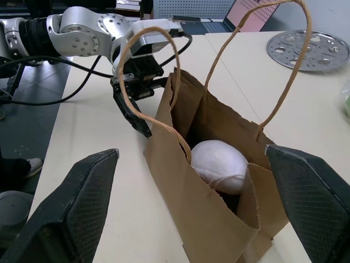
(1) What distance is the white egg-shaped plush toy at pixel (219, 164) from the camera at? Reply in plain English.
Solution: The white egg-shaped plush toy at pixel (219, 164) sits 22.3 cm from the camera.
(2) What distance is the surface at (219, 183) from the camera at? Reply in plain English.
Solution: The surface at (219, 183) sits 21.9 cm from the camera.
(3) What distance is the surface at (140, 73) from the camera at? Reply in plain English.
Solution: The surface at (140, 73) sits 26.8 cm from the camera.
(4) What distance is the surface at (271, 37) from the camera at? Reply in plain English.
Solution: The surface at (271, 37) sits 62.9 cm from the camera.
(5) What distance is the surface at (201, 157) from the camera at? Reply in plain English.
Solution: The surface at (201, 157) sits 23.8 cm from the camera.
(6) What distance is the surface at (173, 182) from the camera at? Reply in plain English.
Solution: The surface at (173, 182) sits 23.6 cm from the camera.
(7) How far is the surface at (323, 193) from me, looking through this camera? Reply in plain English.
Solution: From where the picture was taken, the surface at (323, 193) is about 6.4 cm away.
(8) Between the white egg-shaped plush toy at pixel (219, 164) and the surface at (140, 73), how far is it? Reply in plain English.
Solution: The real-world distance between the surface at (140, 73) and the white egg-shaped plush toy at pixel (219, 164) is approximately 14.6 cm.
